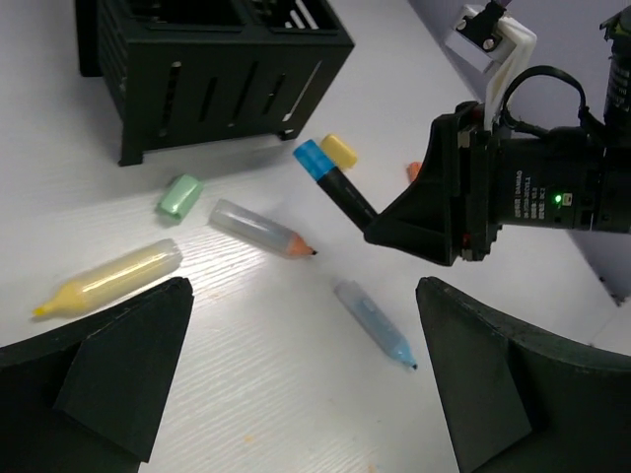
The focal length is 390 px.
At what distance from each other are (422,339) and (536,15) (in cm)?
56.8

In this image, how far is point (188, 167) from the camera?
13.87 inches

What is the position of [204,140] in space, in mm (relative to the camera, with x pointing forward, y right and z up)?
(349, -103, 92)

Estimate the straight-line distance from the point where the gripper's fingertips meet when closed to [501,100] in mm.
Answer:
163

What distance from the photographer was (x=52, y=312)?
10.02 inches

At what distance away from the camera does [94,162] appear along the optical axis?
1.031 feet

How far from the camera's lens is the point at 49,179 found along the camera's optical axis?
293 mm

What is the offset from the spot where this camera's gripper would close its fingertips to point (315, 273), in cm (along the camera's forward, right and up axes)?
(21.6, 0.3, -1.4)

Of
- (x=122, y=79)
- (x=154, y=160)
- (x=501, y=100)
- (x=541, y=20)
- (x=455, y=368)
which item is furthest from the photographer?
(x=541, y=20)

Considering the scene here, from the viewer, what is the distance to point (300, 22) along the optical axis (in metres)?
0.36

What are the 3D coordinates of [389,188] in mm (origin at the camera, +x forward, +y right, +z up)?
(465, 86, 64)

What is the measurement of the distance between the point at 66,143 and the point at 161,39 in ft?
0.46

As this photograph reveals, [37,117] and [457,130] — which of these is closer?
[457,130]

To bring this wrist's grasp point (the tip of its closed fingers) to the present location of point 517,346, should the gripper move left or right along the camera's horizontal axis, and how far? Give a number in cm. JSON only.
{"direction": "right", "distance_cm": 4.7}

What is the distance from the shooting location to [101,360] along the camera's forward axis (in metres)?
0.09

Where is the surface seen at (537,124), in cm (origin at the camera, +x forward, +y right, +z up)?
(65.1, 37.4, 20.0)

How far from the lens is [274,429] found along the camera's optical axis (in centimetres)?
29.0

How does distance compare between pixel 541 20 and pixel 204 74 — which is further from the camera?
pixel 541 20

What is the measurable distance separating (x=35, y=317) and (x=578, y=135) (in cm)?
35.3

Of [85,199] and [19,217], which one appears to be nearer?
[19,217]

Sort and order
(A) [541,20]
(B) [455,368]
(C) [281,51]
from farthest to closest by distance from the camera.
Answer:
(A) [541,20]
(C) [281,51]
(B) [455,368]

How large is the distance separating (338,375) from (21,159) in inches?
12.00

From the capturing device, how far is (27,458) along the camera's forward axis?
2.81 inches

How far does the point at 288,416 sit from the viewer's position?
29.8 cm

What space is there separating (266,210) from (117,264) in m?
0.14

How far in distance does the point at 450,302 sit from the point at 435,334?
19 millimetres

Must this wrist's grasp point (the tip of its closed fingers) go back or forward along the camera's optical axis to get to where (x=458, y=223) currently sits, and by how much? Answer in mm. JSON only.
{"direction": "forward", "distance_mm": 105}
